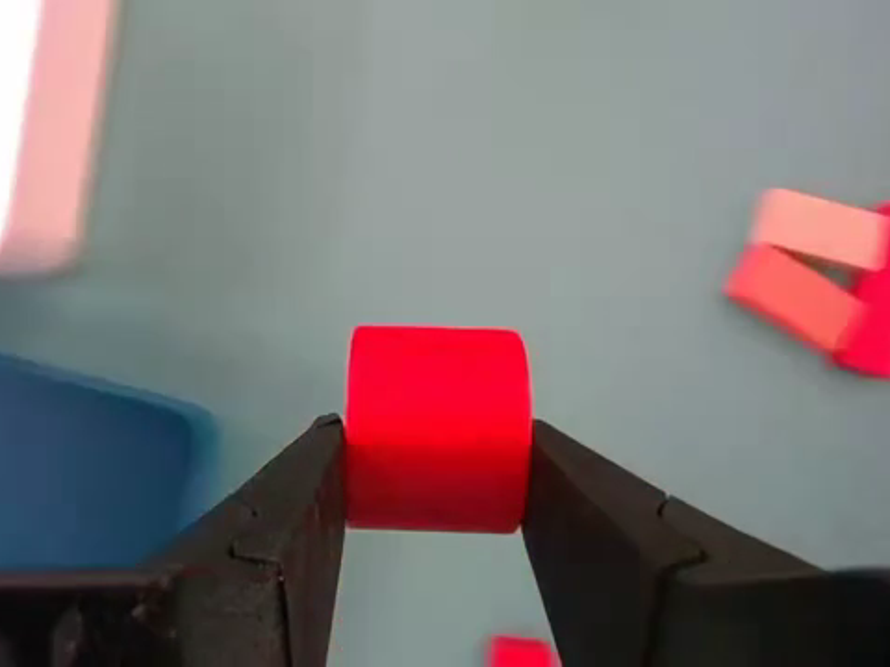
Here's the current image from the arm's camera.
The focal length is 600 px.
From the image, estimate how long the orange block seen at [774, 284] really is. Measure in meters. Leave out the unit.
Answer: 0.06
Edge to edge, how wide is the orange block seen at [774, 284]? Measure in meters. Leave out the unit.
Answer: 0.03
